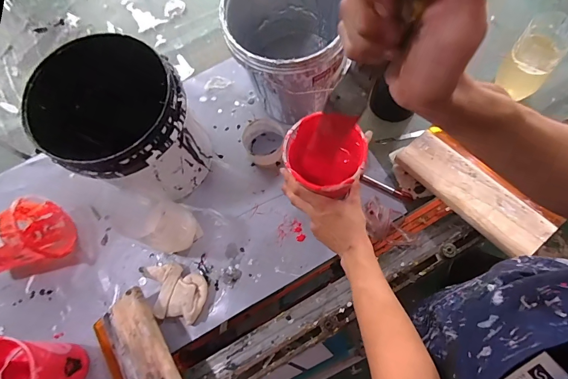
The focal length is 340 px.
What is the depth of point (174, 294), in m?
0.589
